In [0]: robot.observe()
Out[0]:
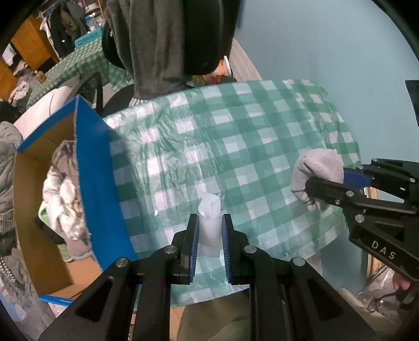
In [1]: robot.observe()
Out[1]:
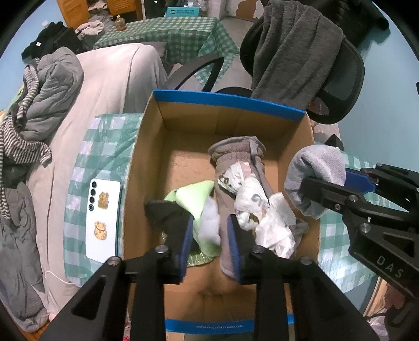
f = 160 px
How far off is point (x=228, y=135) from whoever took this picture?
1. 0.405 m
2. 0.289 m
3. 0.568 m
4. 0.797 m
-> 2
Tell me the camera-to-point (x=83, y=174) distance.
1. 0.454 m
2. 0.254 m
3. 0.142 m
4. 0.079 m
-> 2
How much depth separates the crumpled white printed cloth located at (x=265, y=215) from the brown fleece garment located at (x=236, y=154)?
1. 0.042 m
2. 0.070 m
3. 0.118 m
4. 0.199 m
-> 2
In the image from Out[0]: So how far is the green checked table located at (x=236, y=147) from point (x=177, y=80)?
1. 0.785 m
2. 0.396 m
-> 2
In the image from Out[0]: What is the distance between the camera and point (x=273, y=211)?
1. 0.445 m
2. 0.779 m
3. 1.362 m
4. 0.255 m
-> 4
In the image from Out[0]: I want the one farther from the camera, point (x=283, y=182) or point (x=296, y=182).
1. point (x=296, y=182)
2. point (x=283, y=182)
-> 2
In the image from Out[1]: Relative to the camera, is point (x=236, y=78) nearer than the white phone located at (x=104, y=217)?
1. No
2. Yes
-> 1
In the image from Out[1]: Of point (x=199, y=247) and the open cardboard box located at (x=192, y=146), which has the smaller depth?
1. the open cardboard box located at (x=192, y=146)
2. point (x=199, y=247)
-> 2
